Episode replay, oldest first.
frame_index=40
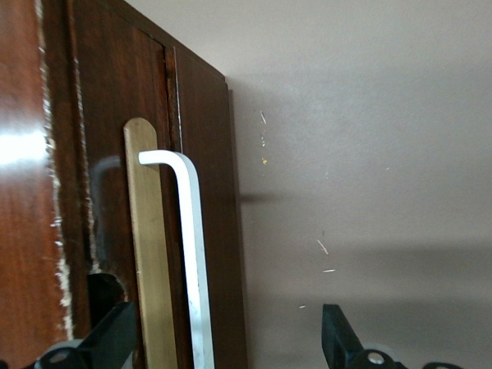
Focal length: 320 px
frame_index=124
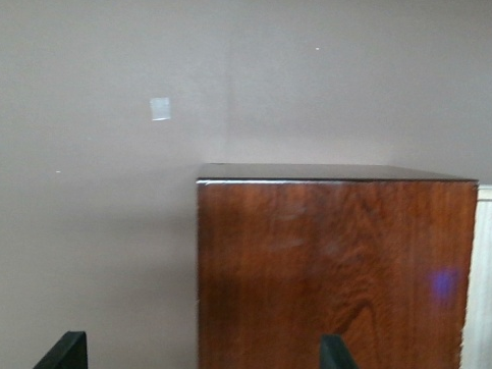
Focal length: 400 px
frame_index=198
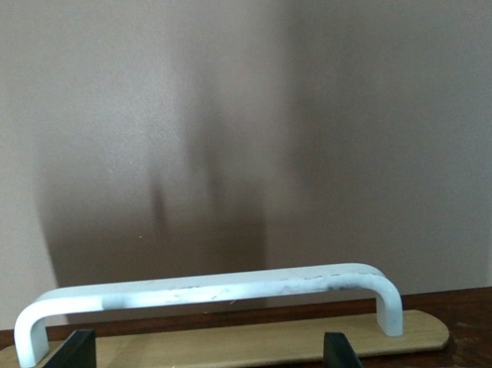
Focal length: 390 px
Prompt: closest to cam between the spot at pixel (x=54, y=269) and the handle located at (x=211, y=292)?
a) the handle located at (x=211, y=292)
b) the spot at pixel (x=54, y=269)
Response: a

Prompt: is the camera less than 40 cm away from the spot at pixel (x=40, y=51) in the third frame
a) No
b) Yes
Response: b

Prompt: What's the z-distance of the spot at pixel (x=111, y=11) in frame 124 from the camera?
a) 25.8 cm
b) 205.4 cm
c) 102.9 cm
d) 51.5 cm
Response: d

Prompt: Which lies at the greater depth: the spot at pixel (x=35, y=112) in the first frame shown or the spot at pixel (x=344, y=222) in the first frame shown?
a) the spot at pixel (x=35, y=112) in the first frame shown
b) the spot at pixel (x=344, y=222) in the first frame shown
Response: b

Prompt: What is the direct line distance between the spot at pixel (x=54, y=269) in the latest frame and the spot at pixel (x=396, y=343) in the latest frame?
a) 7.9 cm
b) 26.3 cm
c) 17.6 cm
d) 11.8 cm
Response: b

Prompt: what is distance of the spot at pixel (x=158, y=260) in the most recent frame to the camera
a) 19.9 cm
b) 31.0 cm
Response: b

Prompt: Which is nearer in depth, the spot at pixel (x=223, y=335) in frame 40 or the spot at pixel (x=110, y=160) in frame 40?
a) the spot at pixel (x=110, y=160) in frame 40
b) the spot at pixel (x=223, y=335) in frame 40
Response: a

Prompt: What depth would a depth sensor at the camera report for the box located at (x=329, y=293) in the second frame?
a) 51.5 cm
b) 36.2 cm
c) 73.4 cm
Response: b

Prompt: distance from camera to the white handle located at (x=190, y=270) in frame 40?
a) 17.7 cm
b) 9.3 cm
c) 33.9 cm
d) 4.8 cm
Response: a

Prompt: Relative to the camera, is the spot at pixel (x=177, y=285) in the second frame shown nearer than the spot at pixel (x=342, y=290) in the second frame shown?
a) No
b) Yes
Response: a

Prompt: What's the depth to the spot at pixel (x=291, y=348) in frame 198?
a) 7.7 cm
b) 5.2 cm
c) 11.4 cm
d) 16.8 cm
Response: d

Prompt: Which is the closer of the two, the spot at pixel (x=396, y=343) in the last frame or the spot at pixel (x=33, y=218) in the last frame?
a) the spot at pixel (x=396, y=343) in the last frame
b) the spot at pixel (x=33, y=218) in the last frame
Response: a

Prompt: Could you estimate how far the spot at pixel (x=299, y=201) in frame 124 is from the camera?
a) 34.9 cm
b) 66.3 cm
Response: a

